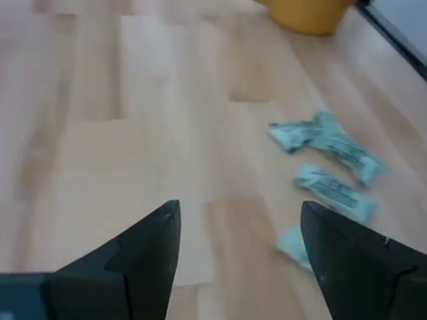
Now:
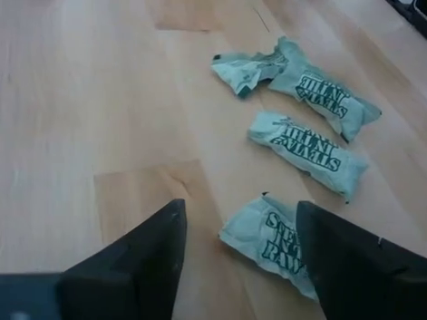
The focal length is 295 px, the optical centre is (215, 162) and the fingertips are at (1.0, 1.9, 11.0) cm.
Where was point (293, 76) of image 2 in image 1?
[327, 138]
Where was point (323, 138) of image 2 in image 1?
[345, 184]
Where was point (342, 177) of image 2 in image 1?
[358, 212]
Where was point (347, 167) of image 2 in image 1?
[363, 205]
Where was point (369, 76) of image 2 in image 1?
[387, 134]
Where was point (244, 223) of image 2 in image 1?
[292, 237]
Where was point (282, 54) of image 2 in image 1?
[320, 122]
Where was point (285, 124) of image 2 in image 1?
[319, 174]
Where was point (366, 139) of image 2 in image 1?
[380, 185]
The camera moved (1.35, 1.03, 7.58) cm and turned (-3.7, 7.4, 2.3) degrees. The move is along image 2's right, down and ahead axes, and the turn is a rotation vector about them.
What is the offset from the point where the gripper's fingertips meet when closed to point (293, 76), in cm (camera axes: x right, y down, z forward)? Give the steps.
Same point in image 1: (327, 138)
Lens distortion: small
With the camera's turn undone = (327, 138) rotated by (3.7, -7.4, -2.3) degrees = (285, 116)
Disparity in y = 116 - 76 = 40 px
Pixels from centre = 116 - 162 = -46 px
Depth = (focal length × move down - pixels from centre × move ahead) / disparity = (295 × 1.03 - (-46) × 7.58) / 40 = (303.85 - (-348.68)) / 40 = 652.53 / 40 = 16.3 cm
Right of the camera = (x - centre x) × depth / focal length = (293 - 215) × 16.3 / 295 = 4.3 cm
Down from the camera = (y - centre y) × depth / focal length = (76 - 162) × 16.3 / 295 = -4.8 cm
From the fingertips = (right, down, depth) - fingertips = (4.3, -4.8, 16.3) - (1.0, 1.9, 11.0) = (3.3, -6.7, 5.3) cm
Between the fingers? no
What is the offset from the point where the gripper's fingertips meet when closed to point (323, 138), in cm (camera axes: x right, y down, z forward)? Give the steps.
Same point in image 1: (345, 184)
Lens distortion: small
With the camera's turn undone = (345, 184) rotated by (3.7, -7.4, -2.3) degrees = (302, 160)
Disparity in y = 160 - 138 = 22 px
Pixels from centre = 160 - 162 = -2 px
Depth = (focal length × move down - pixels from centre × move ahead) / disparity = (295 × 1.03 - (-2) × 7.58) / 22 = (303.85 - (-15.16)) / 22 = 319.01 / 22 = 14.5 cm
Right of the camera = (x - centre x) × depth / focal length = (323 - 215) × 14.5 / 295 = 5.3 cm
Down from the camera = (y - centre y) × depth / focal length = (138 - 162) × 14.5 / 295 = -1.2 cm
From the fingertips = (right, down, depth) - fingertips = (5.3, -1.2, 14.5) - (1.0, 1.9, 11.0) = (4.3, -3.1, 3.5) cm
Between the fingers? no
